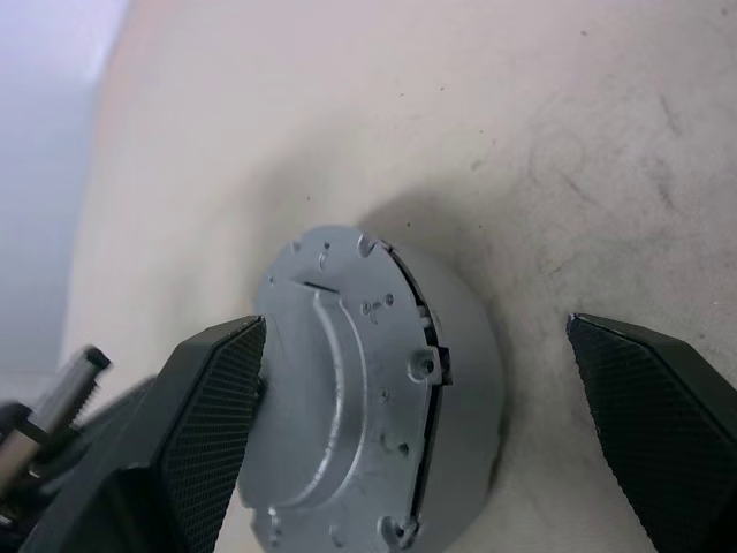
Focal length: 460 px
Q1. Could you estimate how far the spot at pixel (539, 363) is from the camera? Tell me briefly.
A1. About 10.9 cm from the camera.

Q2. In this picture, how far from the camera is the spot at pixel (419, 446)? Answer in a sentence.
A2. It's about 8.8 cm away.

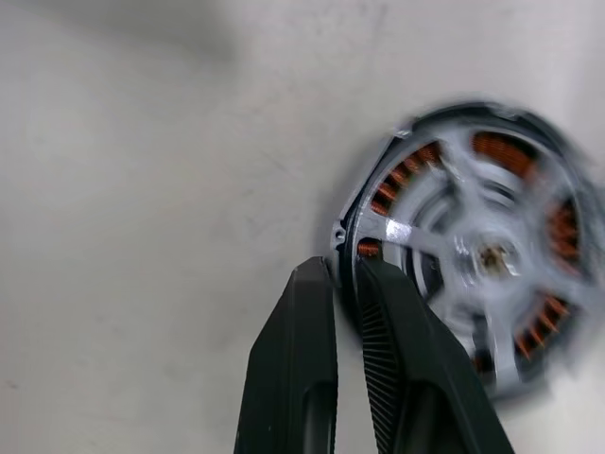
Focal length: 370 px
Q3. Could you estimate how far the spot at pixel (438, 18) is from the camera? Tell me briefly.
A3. About 13.9 cm from the camera.

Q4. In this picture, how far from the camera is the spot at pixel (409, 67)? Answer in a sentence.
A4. It's about 13.4 cm away.

